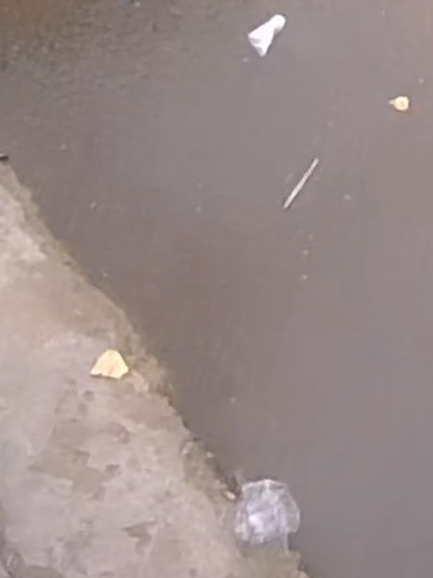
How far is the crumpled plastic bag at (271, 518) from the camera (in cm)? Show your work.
Endpoints: (266, 478), (266, 547)
Physical size ≈ 13.5 cm
Size in the image = 547 − 478 = 69 px
Focal length ≈ 820 px
Distance = focal length × physical size ÷ size in the image = 820 × 13.5 ÷ 69 = 160.4 cm
